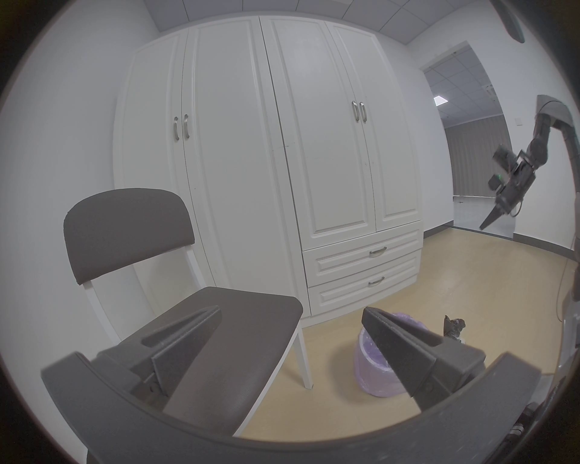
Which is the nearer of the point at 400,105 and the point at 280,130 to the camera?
the point at 280,130

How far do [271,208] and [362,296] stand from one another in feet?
2.246

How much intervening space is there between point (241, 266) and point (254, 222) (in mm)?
195

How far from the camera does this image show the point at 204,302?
0.391 metres

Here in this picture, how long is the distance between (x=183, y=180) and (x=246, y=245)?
1.200 ft

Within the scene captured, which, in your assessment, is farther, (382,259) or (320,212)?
(382,259)

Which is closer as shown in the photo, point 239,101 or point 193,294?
point 193,294

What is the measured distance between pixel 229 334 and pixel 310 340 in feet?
1.887

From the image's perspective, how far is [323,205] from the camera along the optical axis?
2.152 ft

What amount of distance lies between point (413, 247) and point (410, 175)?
0.432 metres

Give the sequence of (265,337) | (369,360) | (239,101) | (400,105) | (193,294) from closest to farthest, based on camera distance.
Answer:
(265,337) → (369,360) → (193,294) → (239,101) → (400,105)

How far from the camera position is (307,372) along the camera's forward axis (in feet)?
1.336

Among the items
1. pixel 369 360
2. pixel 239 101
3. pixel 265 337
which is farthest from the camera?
pixel 239 101

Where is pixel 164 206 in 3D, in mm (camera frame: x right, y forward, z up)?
(-392, 405, 83)

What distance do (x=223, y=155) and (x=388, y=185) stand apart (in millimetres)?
778

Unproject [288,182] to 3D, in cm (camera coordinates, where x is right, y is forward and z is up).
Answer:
(-0.4, 61.0, 20.2)

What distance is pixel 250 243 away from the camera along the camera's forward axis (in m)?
0.626

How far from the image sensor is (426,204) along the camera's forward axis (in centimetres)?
145.4

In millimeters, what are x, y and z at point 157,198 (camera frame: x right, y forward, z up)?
(-408, 387, 105)

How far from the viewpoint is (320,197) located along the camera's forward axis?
25.46 inches

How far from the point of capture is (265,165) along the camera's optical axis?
58.0cm

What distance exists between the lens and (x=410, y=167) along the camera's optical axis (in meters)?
0.711

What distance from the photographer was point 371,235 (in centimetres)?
72.4
